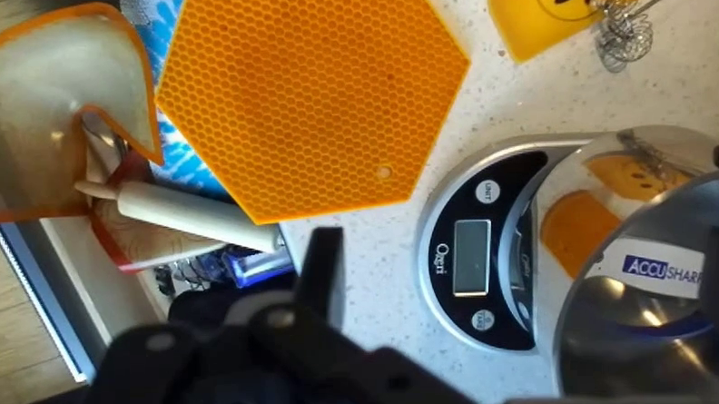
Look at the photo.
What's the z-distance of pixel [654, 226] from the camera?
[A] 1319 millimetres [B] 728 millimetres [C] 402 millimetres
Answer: C
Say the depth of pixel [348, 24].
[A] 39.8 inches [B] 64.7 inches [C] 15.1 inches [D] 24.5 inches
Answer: C
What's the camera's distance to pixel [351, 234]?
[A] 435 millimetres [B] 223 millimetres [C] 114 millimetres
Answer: A
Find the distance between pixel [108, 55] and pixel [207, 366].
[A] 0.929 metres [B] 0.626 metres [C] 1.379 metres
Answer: A
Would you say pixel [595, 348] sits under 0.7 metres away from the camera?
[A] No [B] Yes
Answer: B
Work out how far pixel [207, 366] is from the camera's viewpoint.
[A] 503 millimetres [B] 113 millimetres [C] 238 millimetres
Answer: B
